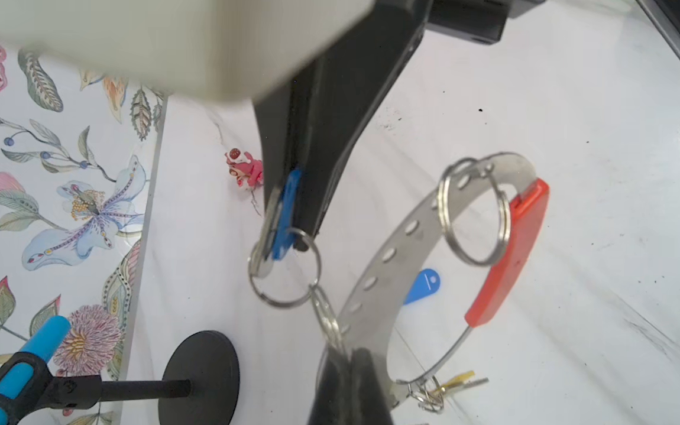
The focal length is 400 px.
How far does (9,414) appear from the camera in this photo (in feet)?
1.064

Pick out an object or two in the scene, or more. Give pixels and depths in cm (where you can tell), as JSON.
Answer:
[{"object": "desk", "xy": [648, 295], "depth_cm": 30.5}, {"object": "keyring", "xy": [508, 258]}]

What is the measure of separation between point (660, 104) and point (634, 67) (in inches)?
1.68

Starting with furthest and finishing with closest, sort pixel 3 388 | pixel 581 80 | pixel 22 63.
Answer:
1. pixel 22 63
2. pixel 581 80
3. pixel 3 388

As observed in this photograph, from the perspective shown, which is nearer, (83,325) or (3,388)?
(3,388)

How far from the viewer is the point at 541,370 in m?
0.330

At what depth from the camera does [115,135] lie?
0.712m

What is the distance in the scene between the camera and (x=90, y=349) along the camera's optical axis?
59.9 cm

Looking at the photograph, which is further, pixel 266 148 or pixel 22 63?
pixel 22 63

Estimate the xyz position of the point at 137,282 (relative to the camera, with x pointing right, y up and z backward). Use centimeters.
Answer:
(-31.6, -9.7, -65.3)

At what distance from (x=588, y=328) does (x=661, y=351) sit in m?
0.045

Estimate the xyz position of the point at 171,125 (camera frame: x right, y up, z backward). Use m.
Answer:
(-0.308, 0.152, -0.723)

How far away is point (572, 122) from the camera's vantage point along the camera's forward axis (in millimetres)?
364

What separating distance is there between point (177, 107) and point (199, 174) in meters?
0.181

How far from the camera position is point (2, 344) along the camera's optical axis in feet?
1.705

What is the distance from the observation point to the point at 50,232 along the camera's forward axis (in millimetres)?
591

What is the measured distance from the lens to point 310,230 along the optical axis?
11.9cm

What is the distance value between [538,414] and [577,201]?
0.162 meters
